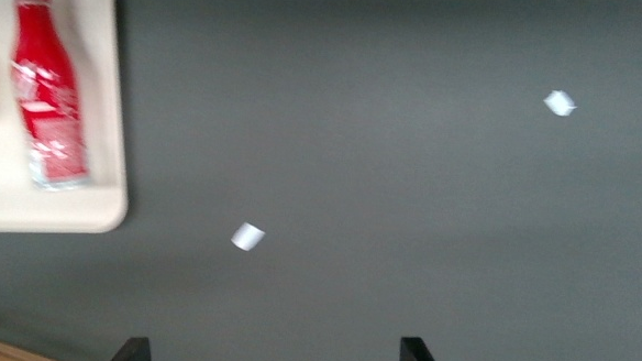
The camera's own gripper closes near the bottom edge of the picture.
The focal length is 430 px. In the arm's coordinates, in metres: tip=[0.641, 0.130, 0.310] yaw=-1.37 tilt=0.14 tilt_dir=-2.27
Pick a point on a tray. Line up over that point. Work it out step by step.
Tray: pixel (6, 206)
Spot straight below the gripper: (264, 181)
Error right in the picture ~ -0.277 m
Error up in the picture ~ -0.017 m
Picture right, in the arm's axes = (cos(yaw), sin(yaw)) = (cos(-1.37), sin(-1.37)) = (0.199, -0.980)
Picture up, in the arm's axes = (-sin(yaw), cos(yaw)) = (0.980, 0.199)
Move = error right * picture right + error up * picture up = -0.277 * (0.199, -0.980) + (-0.017) * (0.980, 0.199) = (-0.072, 0.268) m
Target = tip + move = (0.641, 0.130) + (-0.072, 0.268) = (0.569, 0.398) m
Distance to move = sqrt((-0.072)**2 + 0.268**2) = 0.278 m
Lined up to begin with (within 0.02 m)? 0.278 >= 0.02, so no
